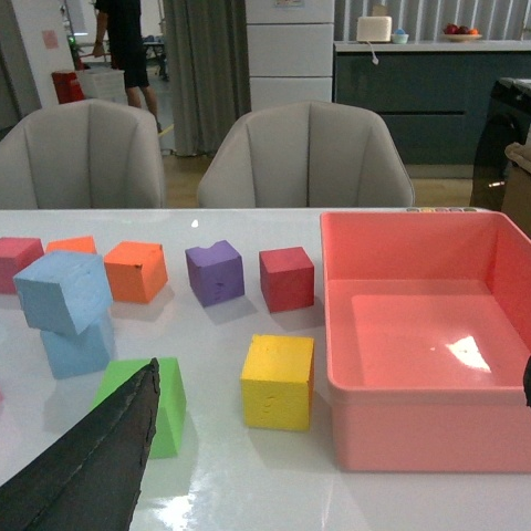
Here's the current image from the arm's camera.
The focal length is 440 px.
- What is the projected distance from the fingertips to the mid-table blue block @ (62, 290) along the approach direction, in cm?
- 26.4 cm.
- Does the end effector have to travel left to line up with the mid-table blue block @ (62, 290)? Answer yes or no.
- Yes.
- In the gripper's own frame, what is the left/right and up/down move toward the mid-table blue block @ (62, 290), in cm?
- Left: 21.7 cm, then down: 14.8 cm.
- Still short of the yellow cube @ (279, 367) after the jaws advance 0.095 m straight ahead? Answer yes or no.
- Yes.
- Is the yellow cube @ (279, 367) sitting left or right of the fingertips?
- Left.
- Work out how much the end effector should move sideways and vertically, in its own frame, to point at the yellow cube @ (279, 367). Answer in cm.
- Left: 1.7 cm, then down: 19.9 cm.
